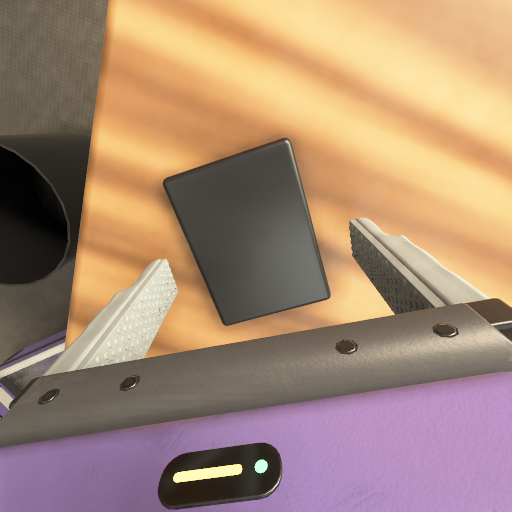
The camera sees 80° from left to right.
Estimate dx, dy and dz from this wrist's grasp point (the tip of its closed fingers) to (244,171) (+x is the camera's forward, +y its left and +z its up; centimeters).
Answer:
(-1.0, 0.9, 5.0)

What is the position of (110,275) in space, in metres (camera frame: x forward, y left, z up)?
(0.211, 0.101, -0.014)

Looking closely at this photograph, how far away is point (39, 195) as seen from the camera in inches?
37.53

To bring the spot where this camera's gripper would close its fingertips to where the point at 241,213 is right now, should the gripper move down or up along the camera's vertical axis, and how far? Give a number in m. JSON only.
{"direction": "up", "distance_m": 0.027}

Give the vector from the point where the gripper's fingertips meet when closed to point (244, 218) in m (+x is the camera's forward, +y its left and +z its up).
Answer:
(0.000, 0.009, 0.024)

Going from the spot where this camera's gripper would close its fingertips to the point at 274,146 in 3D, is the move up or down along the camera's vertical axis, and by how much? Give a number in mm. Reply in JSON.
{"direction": "up", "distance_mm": 62}

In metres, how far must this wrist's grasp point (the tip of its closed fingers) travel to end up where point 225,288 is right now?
0.036

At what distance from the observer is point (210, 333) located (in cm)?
22.9

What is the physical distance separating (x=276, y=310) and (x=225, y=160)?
0.105 m

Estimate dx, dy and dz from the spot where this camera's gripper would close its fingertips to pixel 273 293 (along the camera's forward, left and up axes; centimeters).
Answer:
(2.0, -1.0, -2.4)

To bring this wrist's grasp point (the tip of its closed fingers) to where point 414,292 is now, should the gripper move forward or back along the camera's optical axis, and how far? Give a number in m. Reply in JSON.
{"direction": "back", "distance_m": 0.086}

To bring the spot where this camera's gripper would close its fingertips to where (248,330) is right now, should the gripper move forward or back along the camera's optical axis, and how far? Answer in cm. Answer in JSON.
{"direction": "forward", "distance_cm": 4.2}

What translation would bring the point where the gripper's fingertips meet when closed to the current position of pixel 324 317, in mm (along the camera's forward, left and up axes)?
(36, -48, -44)

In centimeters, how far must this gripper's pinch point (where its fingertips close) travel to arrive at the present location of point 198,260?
4.1

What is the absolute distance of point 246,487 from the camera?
0.141 ft

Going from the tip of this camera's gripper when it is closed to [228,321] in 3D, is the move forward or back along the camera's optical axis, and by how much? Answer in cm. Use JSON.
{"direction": "forward", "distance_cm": 2.9}

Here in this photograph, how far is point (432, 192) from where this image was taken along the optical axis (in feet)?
0.611

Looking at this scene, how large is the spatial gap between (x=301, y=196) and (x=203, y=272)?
0.080m

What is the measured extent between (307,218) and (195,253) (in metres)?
0.074

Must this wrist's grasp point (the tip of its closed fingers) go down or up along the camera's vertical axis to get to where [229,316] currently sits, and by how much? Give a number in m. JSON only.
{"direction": "down", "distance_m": 0.041}
